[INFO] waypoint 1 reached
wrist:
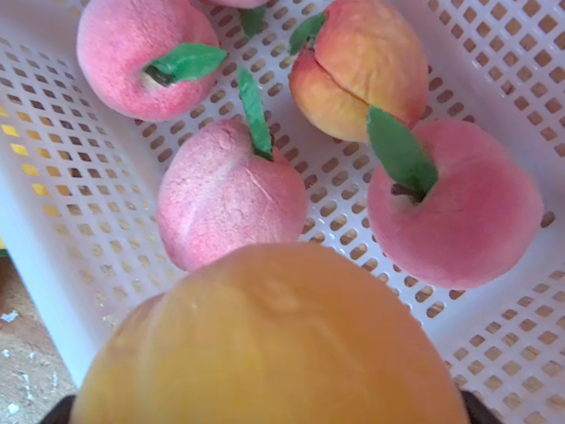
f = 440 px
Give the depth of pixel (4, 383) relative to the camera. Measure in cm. 27.5
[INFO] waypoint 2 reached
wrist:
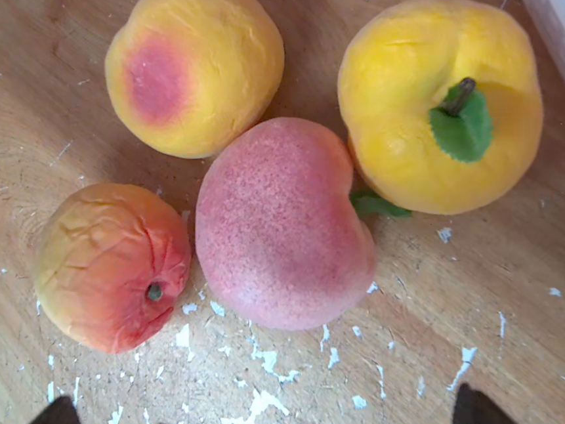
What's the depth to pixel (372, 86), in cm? 16.1
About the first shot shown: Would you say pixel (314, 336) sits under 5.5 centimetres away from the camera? No
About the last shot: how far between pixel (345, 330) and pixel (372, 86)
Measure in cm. 11.7
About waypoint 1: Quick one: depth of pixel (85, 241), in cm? 18.8
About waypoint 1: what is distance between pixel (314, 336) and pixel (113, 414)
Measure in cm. 3.4
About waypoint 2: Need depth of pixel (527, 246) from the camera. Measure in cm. 21.0
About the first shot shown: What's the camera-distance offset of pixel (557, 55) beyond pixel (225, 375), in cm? 14.5
